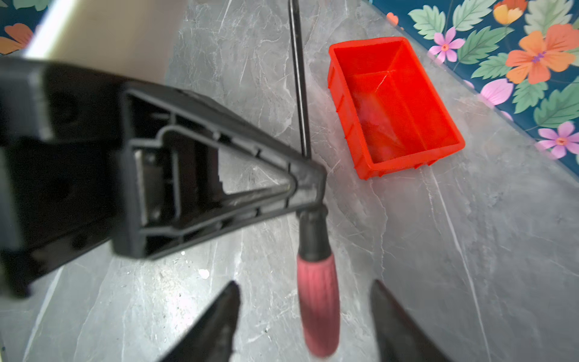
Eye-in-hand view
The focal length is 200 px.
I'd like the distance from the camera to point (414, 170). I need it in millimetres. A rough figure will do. 310 mm
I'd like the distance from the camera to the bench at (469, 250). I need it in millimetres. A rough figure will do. 273 mm
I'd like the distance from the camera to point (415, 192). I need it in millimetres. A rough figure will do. 298 mm
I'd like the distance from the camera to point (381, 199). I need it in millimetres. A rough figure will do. 291 mm
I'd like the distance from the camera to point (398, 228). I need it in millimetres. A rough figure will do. 278 mm
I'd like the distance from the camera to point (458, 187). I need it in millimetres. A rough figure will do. 306 mm
